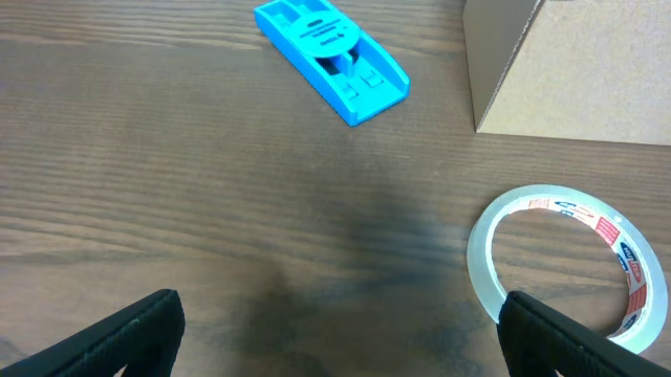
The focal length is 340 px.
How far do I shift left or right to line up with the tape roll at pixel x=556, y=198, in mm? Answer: My estimate is 126 millimeters right.
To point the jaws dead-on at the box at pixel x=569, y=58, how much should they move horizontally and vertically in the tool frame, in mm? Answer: It's 120 millimeters right and 56 millimeters up.
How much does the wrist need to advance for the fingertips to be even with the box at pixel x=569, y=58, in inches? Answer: Roughly 4.5 inches.
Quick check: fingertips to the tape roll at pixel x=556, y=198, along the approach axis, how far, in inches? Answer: 4.0 inches from the fingertips.
